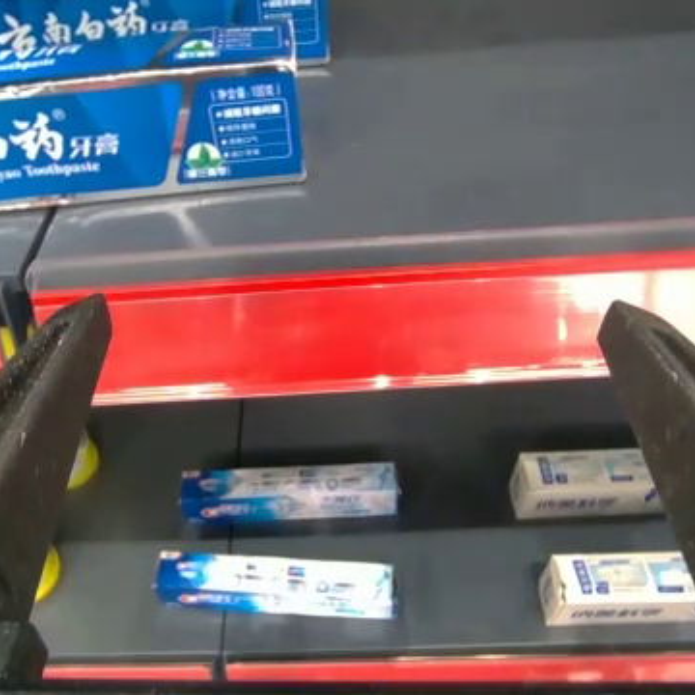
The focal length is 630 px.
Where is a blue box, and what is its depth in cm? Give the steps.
Position in the image: (153, 114)
Edges: (20, 53), (35, 205)
Apparent size = √((35 - 20)² + (205 - 53)²) = 153 px
True size ≈ 5.2 cm
Distance = focal length · true size / apparent size = 630 · 5.2 / 153 = 21.4 cm
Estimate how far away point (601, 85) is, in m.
0.275
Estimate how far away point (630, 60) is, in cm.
29.0
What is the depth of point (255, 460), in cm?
66.1
